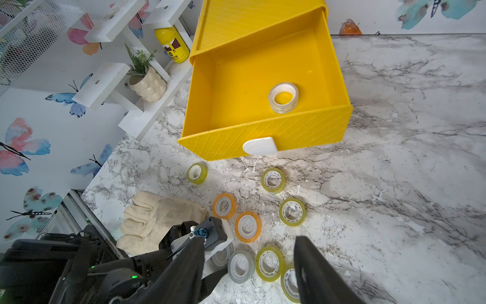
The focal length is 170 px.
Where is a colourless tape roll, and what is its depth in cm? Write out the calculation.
Location: (240, 263)
Edge pixels: (227, 267), (255, 267)
Size in pixels = 255 - 227 = 28 px
Actual size ≈ 5.1 cm
Distance = focal length × actual size / size in pixels = 170 × 5.1 / 28 = 31.0 cm
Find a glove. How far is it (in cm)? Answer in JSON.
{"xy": [156, 212], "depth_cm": 41.6}
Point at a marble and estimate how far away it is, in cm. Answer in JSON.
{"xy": [390, 189], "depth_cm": 28.4}
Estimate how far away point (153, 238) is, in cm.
39.3
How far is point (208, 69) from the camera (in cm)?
26.7
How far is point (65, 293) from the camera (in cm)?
14.5
